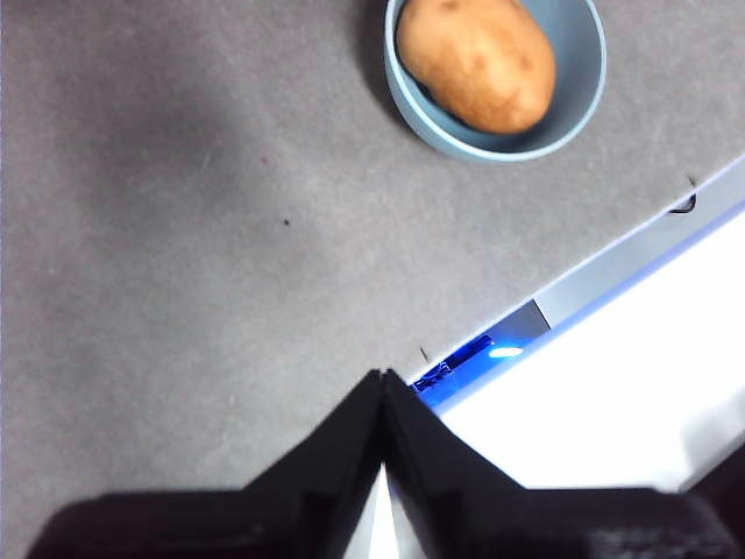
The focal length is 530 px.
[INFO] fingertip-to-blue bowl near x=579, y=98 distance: 234 millimeters
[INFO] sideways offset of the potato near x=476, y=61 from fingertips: 47 millimeters to the right
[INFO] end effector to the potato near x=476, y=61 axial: 186 millimeters
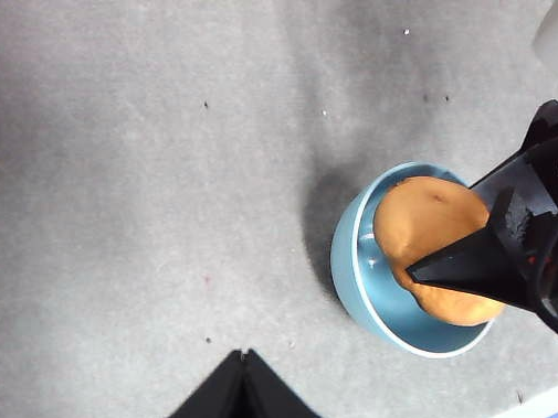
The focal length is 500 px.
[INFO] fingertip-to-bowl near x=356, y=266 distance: 176 millimeters
